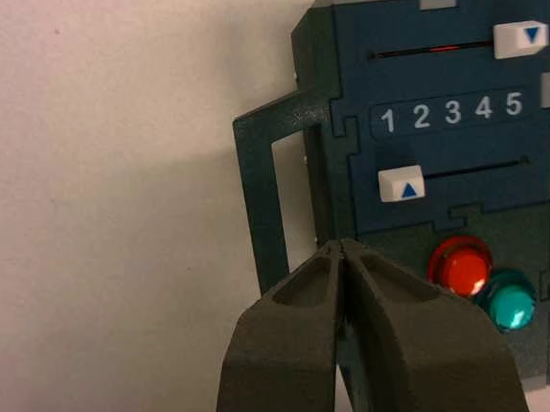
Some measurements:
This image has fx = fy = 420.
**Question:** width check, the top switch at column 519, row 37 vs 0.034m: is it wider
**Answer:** no

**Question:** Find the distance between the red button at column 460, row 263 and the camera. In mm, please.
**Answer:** 198mm

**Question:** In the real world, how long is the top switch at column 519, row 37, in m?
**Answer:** 0.022m

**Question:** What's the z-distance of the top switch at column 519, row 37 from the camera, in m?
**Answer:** 0.174m

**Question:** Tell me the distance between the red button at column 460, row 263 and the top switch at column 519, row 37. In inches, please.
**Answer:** 4.1in

